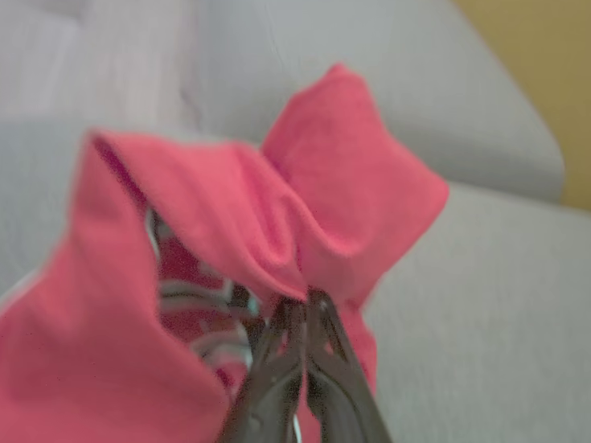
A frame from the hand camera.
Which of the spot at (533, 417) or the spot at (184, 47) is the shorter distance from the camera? The spot at (533, 417)
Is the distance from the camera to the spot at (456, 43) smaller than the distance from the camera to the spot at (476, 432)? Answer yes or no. No
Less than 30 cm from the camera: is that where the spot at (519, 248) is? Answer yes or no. No
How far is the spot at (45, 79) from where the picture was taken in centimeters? 82.6 cm
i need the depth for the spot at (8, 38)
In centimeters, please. 86.3 cm
